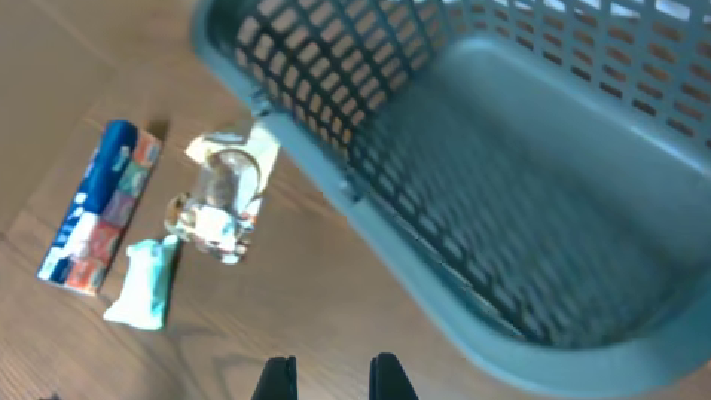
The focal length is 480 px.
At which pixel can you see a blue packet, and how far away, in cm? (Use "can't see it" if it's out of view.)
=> [92, 198], 70.2 cm
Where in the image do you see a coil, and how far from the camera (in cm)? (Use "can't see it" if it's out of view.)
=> can't see it
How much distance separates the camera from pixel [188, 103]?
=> 81.7 cm
